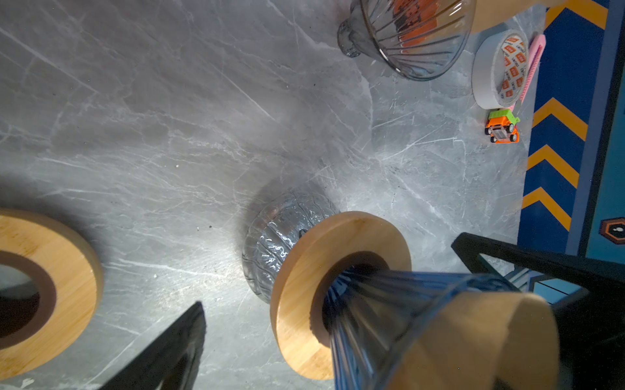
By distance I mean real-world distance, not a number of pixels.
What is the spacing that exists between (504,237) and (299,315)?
0.505 metres

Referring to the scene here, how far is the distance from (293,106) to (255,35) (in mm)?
62

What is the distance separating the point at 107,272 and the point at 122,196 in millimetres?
58

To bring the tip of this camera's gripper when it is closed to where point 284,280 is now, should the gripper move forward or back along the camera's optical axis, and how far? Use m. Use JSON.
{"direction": "forward", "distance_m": 0.020}

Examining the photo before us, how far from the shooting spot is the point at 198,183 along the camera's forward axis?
0.186 meters

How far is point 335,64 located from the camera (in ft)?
0.716

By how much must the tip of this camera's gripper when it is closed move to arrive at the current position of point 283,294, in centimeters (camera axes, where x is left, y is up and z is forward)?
(1.0, 0.1, 1.9)

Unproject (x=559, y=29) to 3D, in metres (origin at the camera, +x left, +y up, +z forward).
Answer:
(-0.458, 0.270, 0.392)

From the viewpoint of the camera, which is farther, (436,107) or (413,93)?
(436,107)

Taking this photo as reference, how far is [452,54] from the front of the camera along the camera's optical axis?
6.67 inches

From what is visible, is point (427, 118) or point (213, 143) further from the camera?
point (427, 118)

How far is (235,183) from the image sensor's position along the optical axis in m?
0.198

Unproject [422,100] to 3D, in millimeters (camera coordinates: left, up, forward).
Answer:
(-149, 107, 276)

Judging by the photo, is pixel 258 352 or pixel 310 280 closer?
pixel 310 280

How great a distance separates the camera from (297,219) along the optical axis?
0.225 metres

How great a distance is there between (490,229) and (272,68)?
45.6 centimetres

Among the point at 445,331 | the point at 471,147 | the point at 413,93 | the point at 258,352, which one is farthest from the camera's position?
the point at 471,147

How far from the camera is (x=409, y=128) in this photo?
0.275m

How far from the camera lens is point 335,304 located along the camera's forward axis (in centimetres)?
12.7

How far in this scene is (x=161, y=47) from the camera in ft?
0.524

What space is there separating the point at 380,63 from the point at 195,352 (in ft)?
0.904

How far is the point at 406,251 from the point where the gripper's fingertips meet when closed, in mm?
90

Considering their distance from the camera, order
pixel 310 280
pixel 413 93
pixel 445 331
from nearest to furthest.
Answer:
1. pixel 445 331
2. pixel 310 280
3. pixel 413 93

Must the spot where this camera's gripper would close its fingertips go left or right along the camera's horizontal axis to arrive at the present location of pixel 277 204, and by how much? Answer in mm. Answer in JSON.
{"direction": "left", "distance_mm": 26}

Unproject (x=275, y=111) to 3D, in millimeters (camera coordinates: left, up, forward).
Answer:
(26, 68, 202)

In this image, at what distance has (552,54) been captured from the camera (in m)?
0.405
